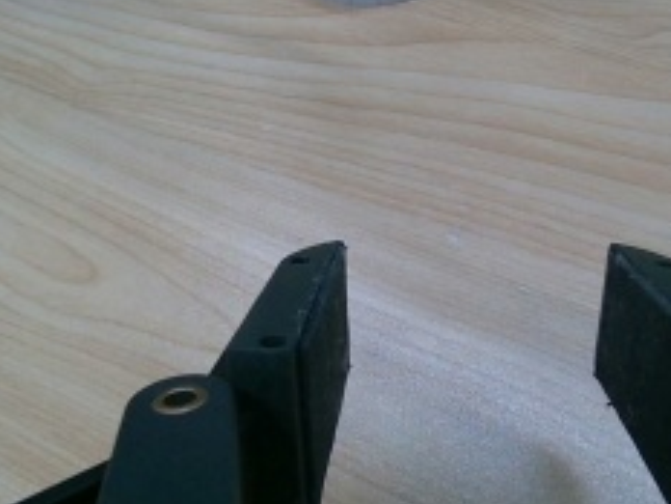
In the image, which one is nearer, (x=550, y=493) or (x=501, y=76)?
(x=550, y=493)

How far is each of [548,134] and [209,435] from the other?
13.9cm

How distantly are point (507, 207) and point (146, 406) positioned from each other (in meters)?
0.112

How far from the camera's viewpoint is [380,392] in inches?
5.09

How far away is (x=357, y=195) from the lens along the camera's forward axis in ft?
0.543

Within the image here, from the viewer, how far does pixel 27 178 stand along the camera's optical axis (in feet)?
0.607

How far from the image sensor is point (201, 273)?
15.6 centimetres

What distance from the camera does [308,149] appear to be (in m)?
0.179

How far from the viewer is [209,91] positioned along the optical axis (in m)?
0.201

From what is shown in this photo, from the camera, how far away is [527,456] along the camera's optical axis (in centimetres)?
11.6

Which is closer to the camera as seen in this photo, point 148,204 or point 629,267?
point 629,267

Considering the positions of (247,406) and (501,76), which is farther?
(501,76)

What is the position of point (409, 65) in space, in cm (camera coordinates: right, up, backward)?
(2.4, 5.9, -19.8)

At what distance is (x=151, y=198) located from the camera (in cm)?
17.4

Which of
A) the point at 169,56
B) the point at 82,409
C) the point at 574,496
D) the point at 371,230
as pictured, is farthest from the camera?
the point at 169,56

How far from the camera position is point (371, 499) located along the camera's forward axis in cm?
11.6

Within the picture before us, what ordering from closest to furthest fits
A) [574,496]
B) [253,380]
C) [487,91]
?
1. [253,380]
2. [574,496]
3. [487,91]

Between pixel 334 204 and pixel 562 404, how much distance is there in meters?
0.076

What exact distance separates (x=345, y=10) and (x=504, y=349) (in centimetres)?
14.2

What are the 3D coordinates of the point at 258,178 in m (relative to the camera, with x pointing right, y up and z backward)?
(-0.020, 0.020, -0.174)

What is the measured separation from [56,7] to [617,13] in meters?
0.198

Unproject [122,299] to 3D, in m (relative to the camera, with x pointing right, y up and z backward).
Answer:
(-0.049, -0.011, -0.154)

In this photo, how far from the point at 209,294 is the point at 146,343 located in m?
0.017
